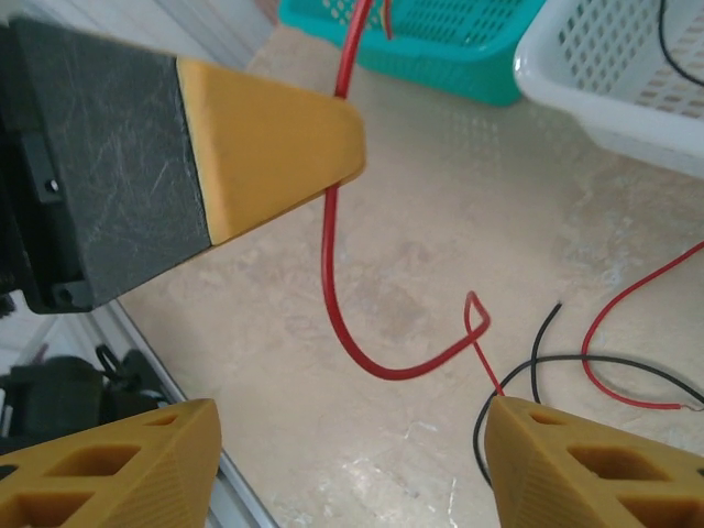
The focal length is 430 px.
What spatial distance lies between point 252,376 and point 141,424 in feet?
1.16

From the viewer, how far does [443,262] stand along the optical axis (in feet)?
1.18

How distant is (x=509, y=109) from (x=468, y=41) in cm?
9.7

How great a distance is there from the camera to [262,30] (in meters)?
0.67

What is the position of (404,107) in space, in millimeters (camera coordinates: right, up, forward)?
(56, 157, 439)

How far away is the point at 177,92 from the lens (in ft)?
0.26

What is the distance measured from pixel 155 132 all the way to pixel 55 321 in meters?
0.69

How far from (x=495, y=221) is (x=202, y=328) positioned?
1.059 ft

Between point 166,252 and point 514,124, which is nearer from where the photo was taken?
point 166,252

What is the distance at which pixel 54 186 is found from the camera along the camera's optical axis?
3.76 inches

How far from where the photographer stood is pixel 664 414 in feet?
0.83

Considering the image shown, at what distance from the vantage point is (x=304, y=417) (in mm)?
374

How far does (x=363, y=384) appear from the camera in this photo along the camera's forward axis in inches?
14.03

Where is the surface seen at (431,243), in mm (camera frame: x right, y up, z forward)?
(70, 15, 370)

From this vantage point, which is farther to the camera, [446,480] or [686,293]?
[446,480]

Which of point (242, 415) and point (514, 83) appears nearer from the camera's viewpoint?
point (514, 83)

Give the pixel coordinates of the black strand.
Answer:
[535,359]

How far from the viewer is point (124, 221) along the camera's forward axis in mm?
88
